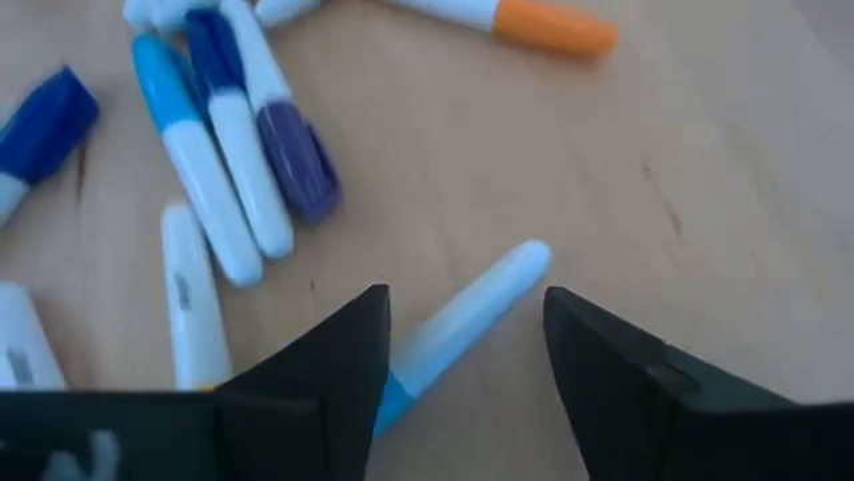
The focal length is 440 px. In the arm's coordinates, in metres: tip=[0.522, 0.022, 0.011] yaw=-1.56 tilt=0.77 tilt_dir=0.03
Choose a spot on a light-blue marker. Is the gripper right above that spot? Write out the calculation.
Light-blue marker: pixel (454, 328)
Going straight down, the gripper lands at: (467, 313)
Offset right in the image ≈ -0.003 m
Offset up in the image ≈ -0.005 m
Image right, in the arm's axes = (cos(yaw), sin(yaw)) = (cos(-1.56), sin(-1.56)) = (0.011, -1.000)
Image up, in the arm's axes = (-sin(yaw), cos(yaw)) = (1.000, 0.011)
Move = offset right · image right + offset up · image up = -0.003 · (0.011, -1.000) + (-0.005) · (1.000, 0.011) = (-0.005, 0.003) m
Goal = tip + move = (0.522, 0.022) + (-0.005, 0.003) = (0.517, 0.025) m
Length of the move = √((-0.005)² + 0.003²) = 0.006 m
Lined up (within 0.02 m)? 0.006 < 0.02, so yes
